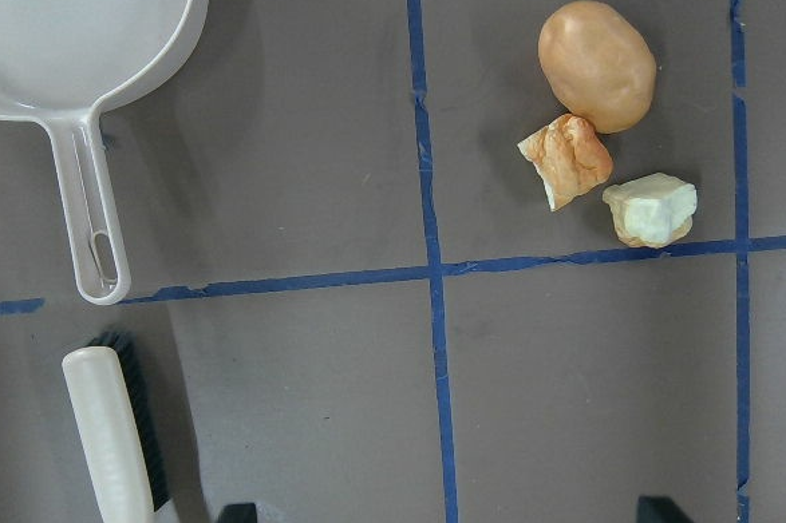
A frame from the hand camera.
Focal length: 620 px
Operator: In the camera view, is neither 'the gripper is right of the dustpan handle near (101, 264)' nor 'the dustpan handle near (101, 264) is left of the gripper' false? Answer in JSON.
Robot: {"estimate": "yes"}
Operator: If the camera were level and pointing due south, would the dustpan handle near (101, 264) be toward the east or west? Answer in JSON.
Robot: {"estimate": "east"}
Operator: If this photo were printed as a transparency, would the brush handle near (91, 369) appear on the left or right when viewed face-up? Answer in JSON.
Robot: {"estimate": "left"}
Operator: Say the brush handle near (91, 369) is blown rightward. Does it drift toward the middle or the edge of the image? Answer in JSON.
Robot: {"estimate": "the middle"}
